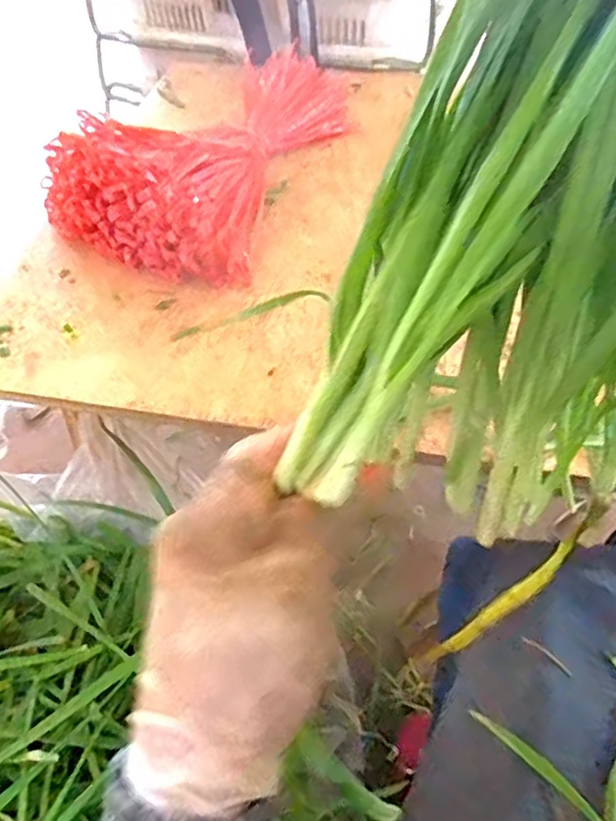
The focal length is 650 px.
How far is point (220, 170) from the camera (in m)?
0.58
